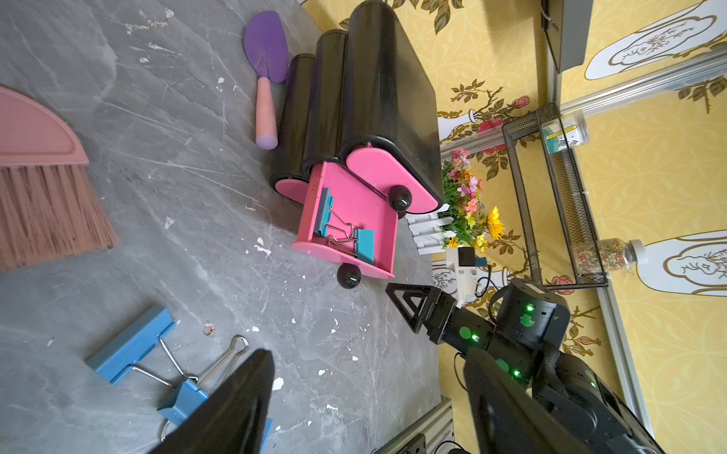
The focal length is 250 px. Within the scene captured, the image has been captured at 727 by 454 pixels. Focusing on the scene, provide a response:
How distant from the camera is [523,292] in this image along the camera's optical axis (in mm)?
313

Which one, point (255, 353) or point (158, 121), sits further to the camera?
point (158, 121)

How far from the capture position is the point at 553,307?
30.1 centimetres

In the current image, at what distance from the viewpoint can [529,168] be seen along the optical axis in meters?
0.765

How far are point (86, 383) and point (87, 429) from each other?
0.029 m

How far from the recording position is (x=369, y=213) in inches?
15.06

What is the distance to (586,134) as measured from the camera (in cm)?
61.1

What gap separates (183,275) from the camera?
24.0 cm

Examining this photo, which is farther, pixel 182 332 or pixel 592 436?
pixel 592 436

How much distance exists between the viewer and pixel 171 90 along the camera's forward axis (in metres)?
0.259

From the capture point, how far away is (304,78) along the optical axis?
1.161 feet

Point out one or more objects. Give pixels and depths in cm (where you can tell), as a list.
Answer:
- blue clips (130, 345): 19.1 cm
- pink hand broom (43, 188)

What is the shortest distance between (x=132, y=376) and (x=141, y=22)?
304mm

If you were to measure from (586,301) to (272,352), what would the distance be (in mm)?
721

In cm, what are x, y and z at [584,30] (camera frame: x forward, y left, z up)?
(38.1, -33.1, 26.8)

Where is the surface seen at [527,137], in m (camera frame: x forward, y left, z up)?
(0.791, -0.508, 0.242)

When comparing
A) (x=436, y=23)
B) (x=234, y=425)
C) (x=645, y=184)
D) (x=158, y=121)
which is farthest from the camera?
(x=645, y=184)

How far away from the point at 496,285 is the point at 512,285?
460 mm
